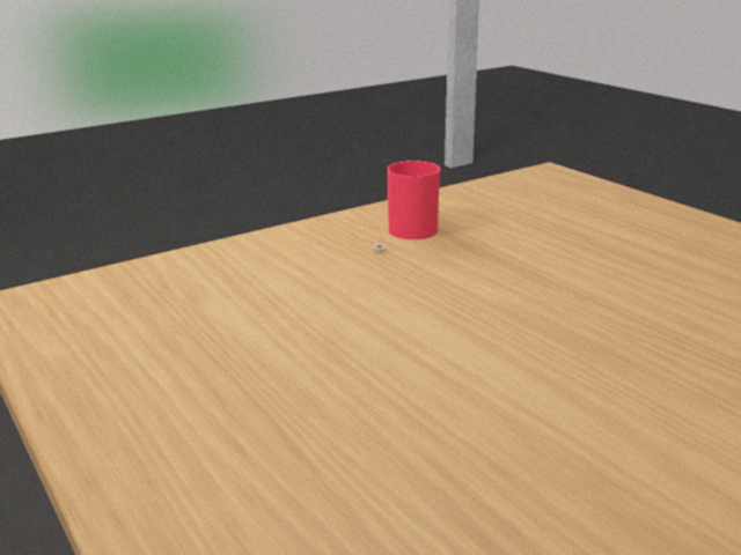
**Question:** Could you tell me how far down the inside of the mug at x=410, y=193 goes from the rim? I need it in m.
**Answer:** ~0.096 m.

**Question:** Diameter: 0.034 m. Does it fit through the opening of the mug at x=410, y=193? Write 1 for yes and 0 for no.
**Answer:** 1

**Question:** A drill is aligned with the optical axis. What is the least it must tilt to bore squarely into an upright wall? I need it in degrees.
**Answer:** ~25 degrees.

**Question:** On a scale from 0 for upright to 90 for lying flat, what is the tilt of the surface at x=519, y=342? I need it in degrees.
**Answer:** ~90 degrees.

